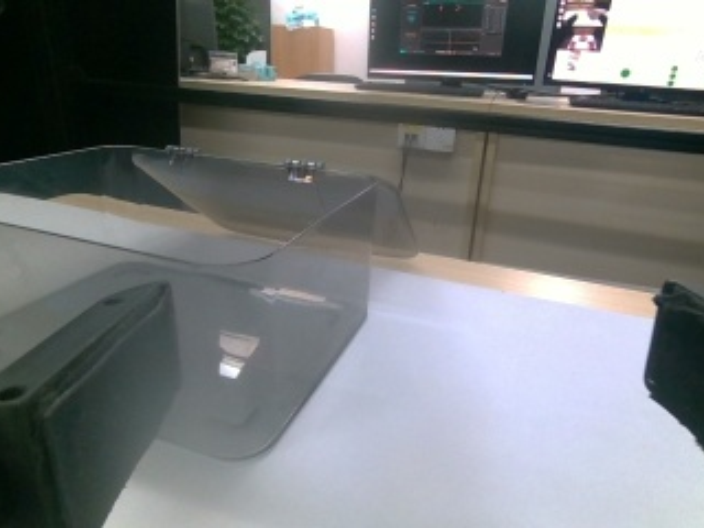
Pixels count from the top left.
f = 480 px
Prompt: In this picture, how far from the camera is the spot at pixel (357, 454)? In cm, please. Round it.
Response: 22 centimeters.

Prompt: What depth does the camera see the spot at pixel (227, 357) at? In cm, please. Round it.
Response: 20 centimeters.

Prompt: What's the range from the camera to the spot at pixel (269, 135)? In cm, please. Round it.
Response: 160 centimeters.

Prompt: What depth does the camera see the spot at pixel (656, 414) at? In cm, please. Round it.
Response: 25 centimeters.

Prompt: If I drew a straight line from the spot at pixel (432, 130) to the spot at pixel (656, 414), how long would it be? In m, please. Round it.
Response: 1.25 meters.

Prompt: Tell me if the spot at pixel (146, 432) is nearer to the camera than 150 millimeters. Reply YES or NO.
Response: YES.

